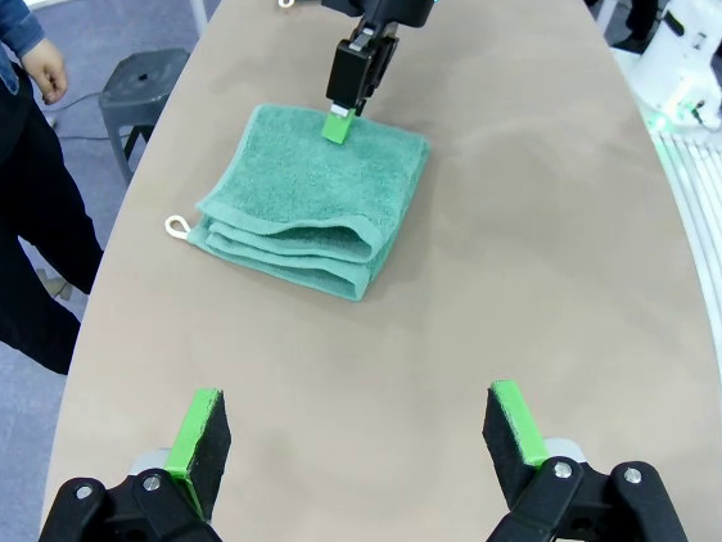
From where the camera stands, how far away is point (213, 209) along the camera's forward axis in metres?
0.398

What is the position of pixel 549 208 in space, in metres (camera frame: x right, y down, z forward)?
(0.186, -0.061, 0.434)

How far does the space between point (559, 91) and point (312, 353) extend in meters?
0.441

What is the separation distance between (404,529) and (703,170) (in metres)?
0.777

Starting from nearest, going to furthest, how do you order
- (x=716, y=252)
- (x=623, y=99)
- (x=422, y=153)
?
(x=422, y=153) → (x=623, y=99) → (x=716, y=252)

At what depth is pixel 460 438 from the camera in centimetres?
33.1

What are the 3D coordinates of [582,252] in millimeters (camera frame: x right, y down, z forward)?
(212, -18, 411)

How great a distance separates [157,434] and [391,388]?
0.188 m

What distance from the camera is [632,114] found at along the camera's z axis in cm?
51.2

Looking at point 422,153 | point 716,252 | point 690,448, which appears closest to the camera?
point 690,448

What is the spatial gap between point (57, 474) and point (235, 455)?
0.163 m

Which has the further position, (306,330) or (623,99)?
(623,99)

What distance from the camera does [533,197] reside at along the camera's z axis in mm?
440

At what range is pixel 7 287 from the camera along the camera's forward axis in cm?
64.2

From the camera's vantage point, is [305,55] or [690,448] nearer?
[690,448]

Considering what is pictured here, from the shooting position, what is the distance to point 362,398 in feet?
1.134

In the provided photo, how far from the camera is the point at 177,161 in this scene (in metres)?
0.456

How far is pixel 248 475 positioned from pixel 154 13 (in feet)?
8.738

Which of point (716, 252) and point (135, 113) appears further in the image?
point (135, 113)

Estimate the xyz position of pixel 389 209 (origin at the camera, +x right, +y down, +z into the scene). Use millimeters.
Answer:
(26, -54, 412)

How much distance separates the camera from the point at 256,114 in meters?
0.468

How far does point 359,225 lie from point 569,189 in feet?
0.756

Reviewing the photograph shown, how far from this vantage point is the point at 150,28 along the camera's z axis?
2.082 meters
